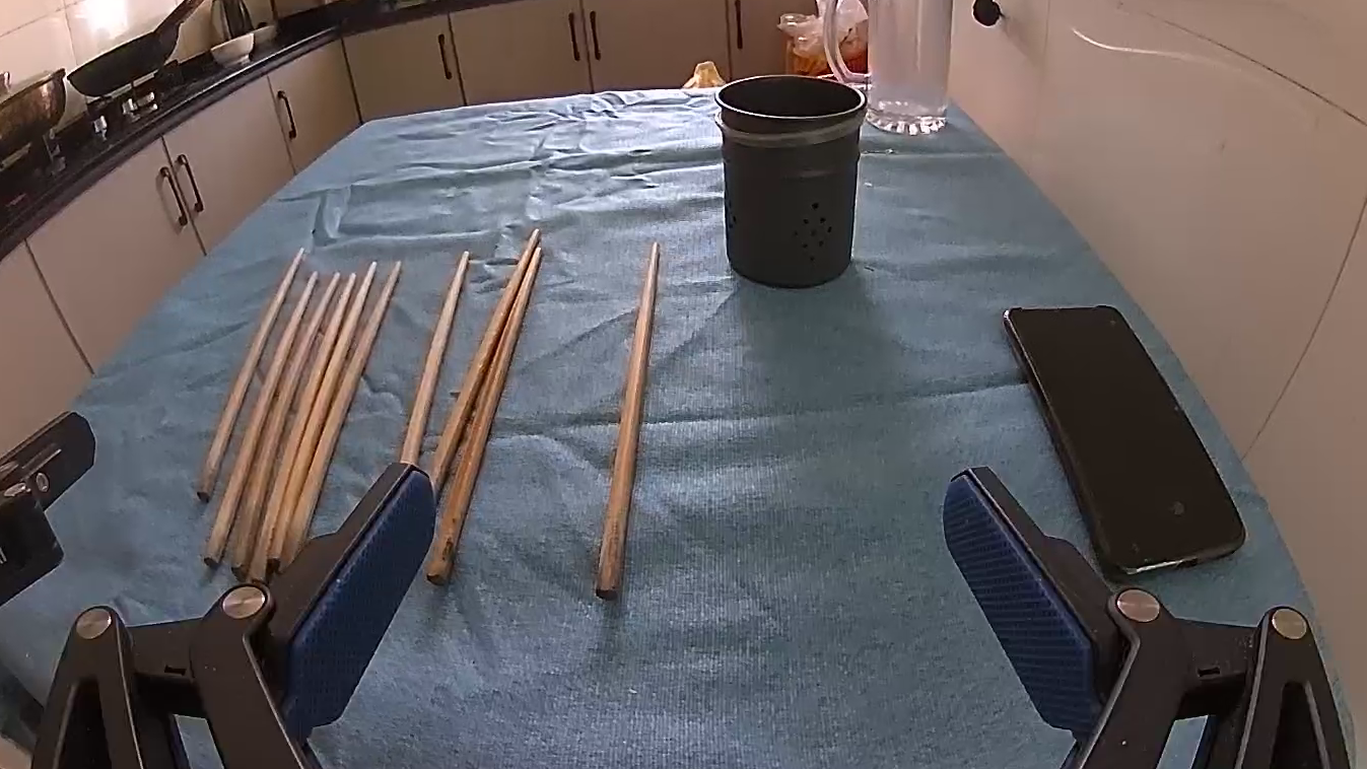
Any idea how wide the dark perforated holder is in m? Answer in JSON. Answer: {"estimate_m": 0.072}
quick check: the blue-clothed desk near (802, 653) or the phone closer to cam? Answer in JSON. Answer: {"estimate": "blue-clothed desk"}
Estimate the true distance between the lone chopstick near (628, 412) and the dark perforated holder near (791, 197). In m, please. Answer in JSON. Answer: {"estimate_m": 0.136}
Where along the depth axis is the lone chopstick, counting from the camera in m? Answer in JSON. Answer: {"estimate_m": 0.264}
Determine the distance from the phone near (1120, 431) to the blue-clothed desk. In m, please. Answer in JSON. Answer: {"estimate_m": 0.170}
